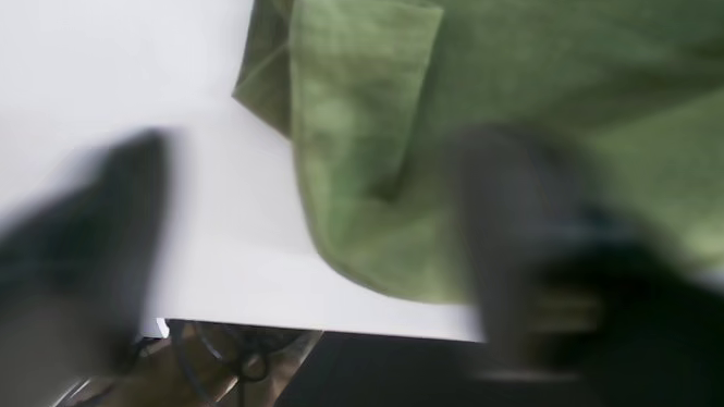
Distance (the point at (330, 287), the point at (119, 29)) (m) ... 0.12
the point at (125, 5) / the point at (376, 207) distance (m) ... 0.12
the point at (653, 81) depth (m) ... 0.14
